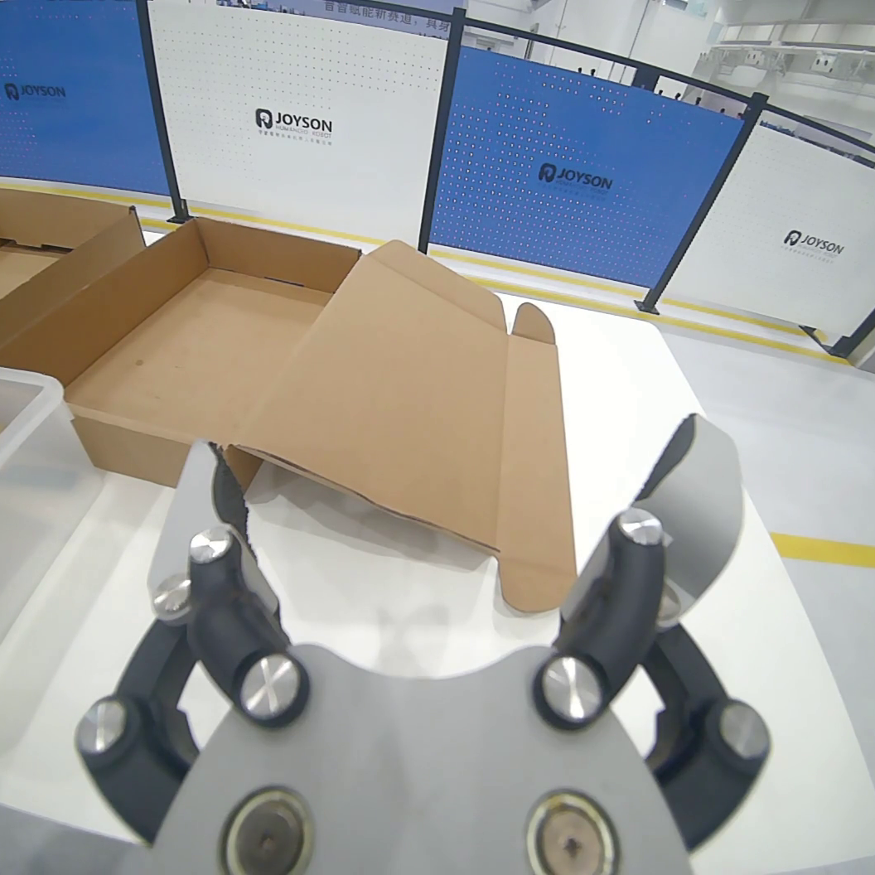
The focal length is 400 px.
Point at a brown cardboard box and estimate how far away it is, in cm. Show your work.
Location: (380, 374)
Opposite edges: (74, 294), (565, 462)
Span in the image = sqrt((565 - 74)^2 + (462 - 294)^2) = 519 px
Actual span: about 47.9 cm
Depth = focal length * actual span / span in the image = 400 * 47.9 / 519 = 36.9 cm
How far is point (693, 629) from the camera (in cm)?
28.8
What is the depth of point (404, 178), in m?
2.162
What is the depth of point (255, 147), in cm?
210.4
